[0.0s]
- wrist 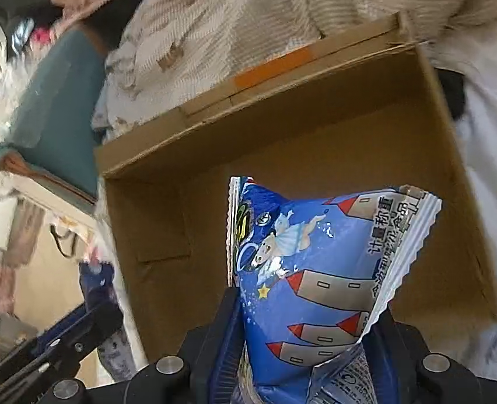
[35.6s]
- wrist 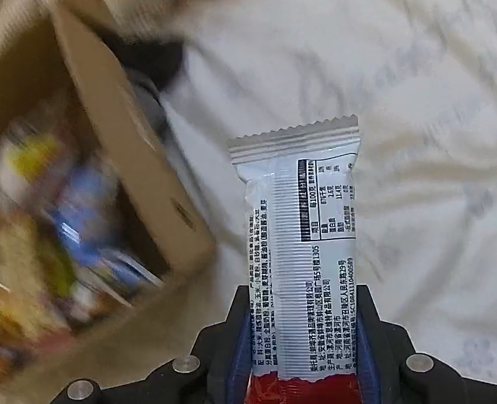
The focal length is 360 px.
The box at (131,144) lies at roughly 8.0 inches from the camera.
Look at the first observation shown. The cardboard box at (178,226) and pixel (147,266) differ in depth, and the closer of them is pixel (147,266).
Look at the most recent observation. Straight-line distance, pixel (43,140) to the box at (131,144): 3.7 inches.
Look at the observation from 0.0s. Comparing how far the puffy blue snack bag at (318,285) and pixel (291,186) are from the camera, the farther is pixel (291,186).
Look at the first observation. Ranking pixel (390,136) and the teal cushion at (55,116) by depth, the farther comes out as the teal cushion at (55,116).
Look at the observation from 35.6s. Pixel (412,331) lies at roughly 7.4 inches from the camera.
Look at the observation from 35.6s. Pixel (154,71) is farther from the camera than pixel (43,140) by 4.3 inches.
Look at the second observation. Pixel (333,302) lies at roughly 4.0 inches from the camera.
